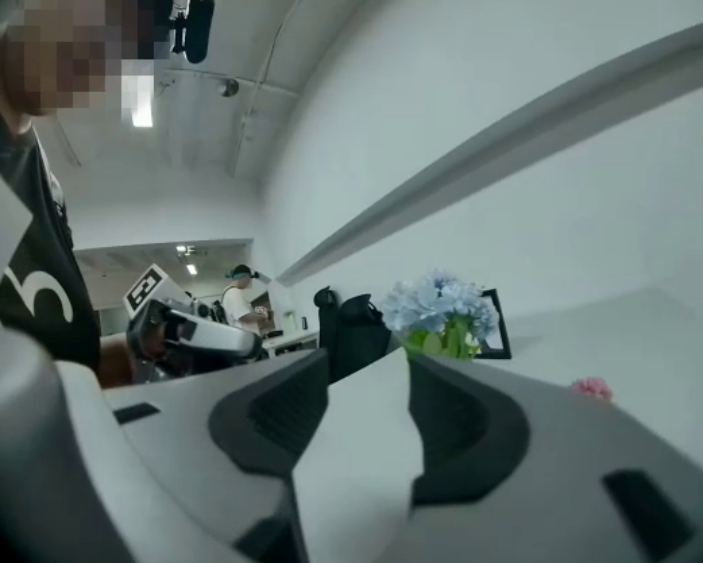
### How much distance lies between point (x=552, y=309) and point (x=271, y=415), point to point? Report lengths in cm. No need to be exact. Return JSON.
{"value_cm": 92}

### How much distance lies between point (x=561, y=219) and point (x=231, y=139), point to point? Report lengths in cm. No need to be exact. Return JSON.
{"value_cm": 321}

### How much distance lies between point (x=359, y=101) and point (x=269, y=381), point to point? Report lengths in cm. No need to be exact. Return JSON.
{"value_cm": 144}

